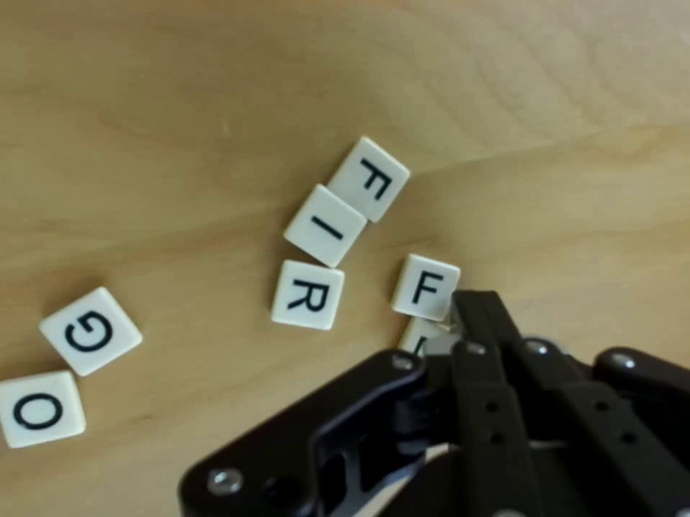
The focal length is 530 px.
Question: What's the distance from my viewpoint to the spot at (298, 193)?
Answer: That's 6.1 in.

Question: Is it the spot at (448, 485) or the spot at (240, 71) that's closer to the camera?
Answer: The spot at (448, 485), I think.

Question: Work out how far the spot at (26, 64) is from the camera's viewpoint.
Answer: That's 5.3 in.

